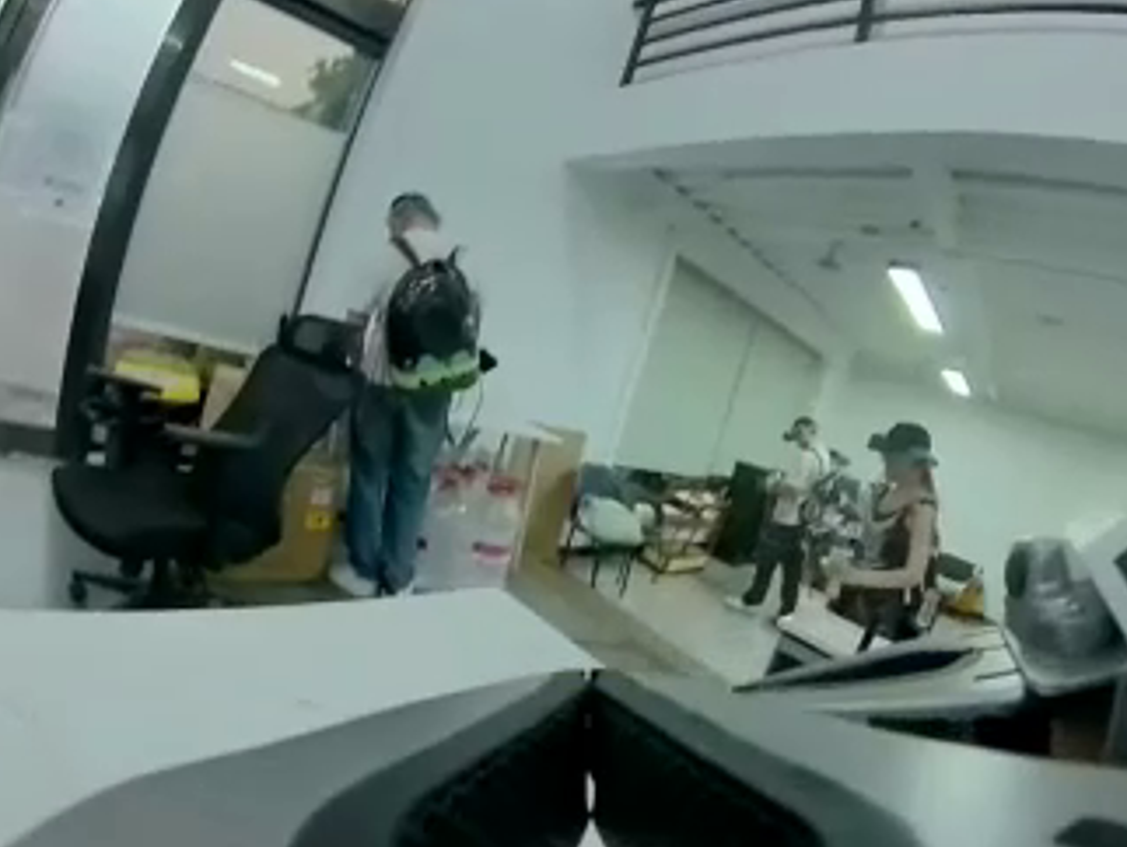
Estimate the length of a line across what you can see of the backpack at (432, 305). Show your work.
True span ≈ 44.0 cm
Opposite edges: (432, 260), (432, 390)
Apparent span = 390 - 260 = 130 px
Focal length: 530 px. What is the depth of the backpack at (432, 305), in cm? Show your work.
Distance from the camera = focal length * true span / apparent span = 530 * 44.0 / 130 = 179.4 cm
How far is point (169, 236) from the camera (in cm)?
204.5
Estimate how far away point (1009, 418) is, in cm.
462.3
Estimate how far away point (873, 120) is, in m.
1.765
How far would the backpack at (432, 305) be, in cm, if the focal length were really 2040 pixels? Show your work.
Distance from the camera = focal length * true span / apparent span = 2040 * 44.0 / 130 = 690.5 cm
